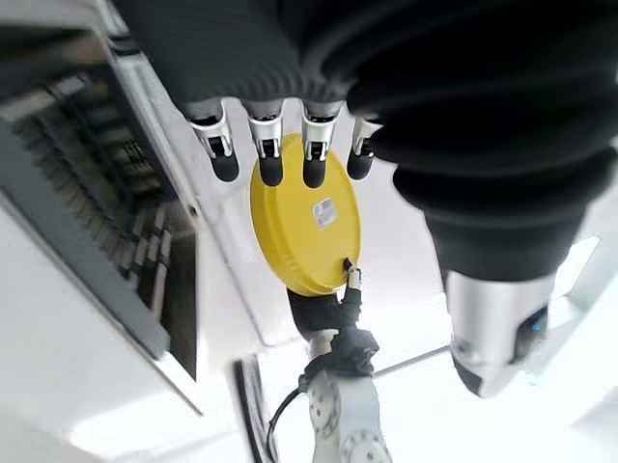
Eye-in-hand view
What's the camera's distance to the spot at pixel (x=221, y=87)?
around 7.7 centimeters
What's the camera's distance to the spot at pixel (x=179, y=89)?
around 7.9 centimeters
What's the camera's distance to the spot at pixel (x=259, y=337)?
around 106.5 centimeters
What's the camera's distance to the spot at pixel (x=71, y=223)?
around 20.5 centimeters
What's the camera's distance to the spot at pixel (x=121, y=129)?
around 44.1 centimeters
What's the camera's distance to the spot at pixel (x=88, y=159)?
around 42.4 centimeters
